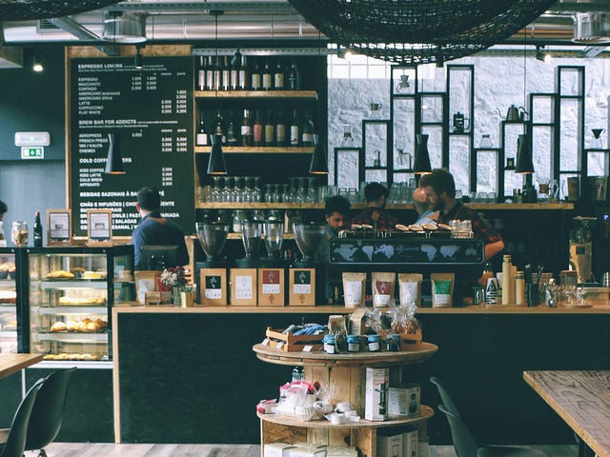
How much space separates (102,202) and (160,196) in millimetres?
791

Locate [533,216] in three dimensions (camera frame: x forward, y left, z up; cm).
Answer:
(808, -193, 10)

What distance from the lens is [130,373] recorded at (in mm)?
5740

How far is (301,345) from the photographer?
4396mm

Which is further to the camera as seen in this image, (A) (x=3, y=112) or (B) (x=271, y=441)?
(A) (x=3, y=112)

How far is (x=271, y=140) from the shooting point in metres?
7.93

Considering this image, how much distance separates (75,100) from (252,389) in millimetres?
3676

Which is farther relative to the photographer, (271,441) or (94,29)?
(94,29)

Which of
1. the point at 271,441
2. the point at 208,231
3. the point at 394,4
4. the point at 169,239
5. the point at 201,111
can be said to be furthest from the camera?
the point at 201,111

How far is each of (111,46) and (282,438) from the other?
170 inches

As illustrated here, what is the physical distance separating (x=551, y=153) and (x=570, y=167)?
22cm

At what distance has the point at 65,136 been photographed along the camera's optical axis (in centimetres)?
831

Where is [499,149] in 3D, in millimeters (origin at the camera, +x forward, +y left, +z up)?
(8161, -1664, 680)

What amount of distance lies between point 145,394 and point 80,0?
14.5 ft

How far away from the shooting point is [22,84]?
8332 millimetres

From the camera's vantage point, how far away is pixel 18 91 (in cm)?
834

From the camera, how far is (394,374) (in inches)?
176

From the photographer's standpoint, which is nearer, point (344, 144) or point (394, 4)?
point (394, 4)

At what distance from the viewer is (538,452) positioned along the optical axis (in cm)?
388

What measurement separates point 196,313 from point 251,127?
2.74m

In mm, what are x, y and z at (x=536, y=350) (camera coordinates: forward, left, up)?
(5501, -1334, -708)

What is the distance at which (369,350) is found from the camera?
4.36m

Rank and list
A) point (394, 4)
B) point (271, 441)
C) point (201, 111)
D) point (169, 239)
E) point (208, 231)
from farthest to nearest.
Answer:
point (201, 111) → point (169, 239) → point (208, 231) → point (271, 441) → point (394, 4)
